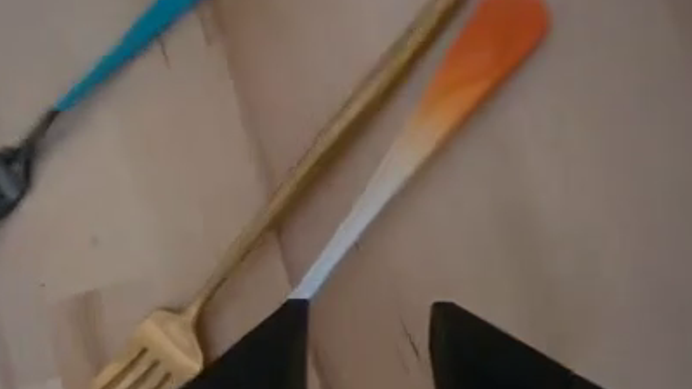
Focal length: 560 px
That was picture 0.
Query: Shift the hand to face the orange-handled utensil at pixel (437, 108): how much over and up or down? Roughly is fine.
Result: right: 0.02 meters, then up: 0.03 meters
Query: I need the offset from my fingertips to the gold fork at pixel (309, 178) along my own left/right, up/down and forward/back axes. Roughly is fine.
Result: left: 0.02 meters, then up: 0.01 meters, then forward: 0.07 meters
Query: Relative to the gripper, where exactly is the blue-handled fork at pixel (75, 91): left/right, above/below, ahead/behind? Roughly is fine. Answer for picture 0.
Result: left: 0.10 meters, then up: 0.04 meters, then forward: 0.10 meters
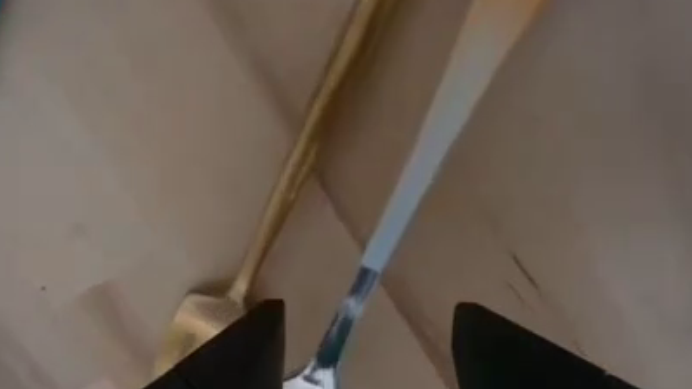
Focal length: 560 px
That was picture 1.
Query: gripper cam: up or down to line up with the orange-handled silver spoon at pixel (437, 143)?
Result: up
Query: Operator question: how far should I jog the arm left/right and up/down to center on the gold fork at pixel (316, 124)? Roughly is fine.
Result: left: 0.01 meters, then up: 0.04 meters
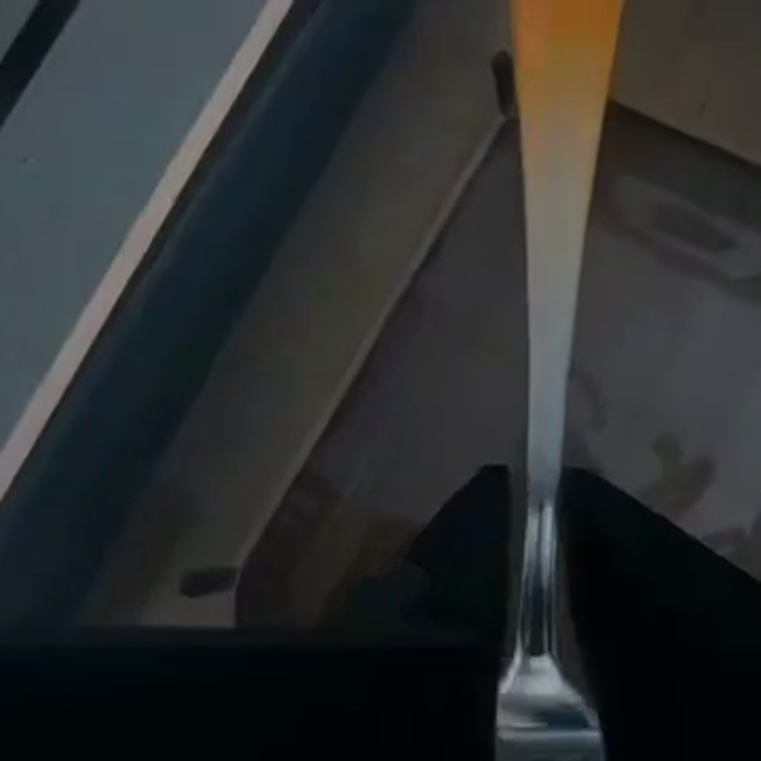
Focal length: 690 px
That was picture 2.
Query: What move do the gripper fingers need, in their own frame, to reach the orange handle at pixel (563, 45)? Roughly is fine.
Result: right: 0.01 meters, then up: 0.07 meters, then forward: 0.06 meters
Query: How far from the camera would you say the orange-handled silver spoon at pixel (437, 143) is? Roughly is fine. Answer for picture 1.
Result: 0.12 meters
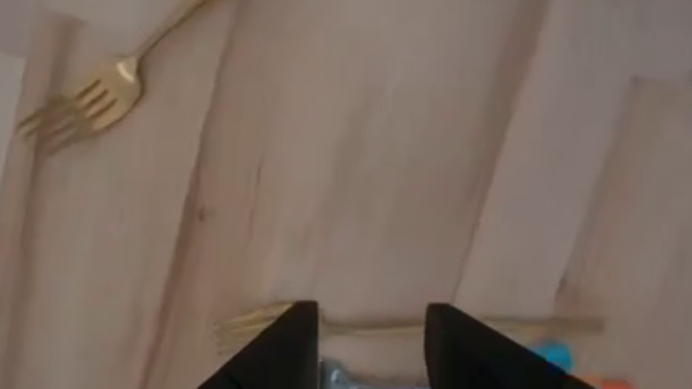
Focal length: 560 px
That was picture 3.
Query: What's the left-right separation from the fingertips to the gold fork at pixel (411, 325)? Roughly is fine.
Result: right: 0.03 meters
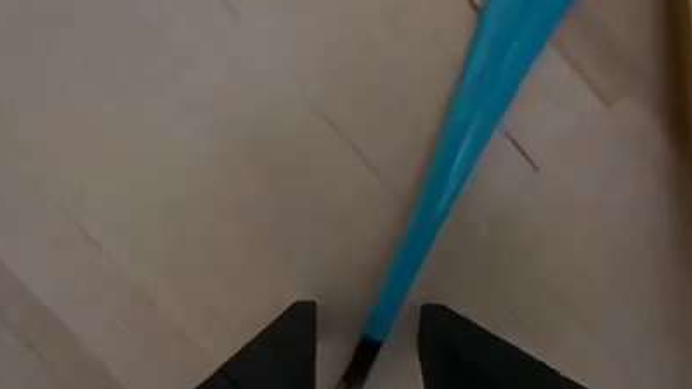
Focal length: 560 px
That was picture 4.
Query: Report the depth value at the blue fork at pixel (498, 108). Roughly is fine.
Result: 0.10 meters
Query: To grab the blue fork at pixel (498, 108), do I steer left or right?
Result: right
